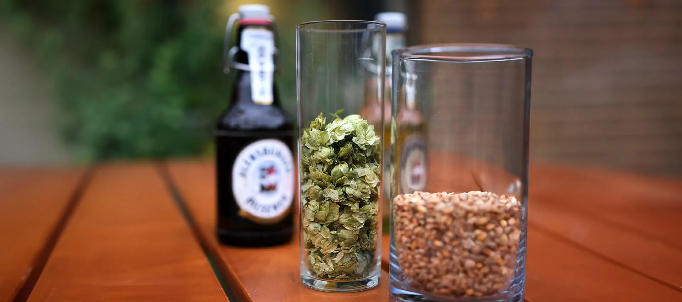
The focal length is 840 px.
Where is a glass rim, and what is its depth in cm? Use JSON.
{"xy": [464, 52], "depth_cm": 57.7}
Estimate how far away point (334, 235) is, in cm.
60.3
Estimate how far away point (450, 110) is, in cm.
56.8
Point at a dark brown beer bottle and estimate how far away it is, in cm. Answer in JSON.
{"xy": [254, 142], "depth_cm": 74.0}
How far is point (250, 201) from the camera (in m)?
0.743
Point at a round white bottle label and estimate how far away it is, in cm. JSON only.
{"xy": [264, 181], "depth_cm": 74.1}
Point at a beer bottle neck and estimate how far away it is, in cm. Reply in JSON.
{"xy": [255, 62], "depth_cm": 76.8}
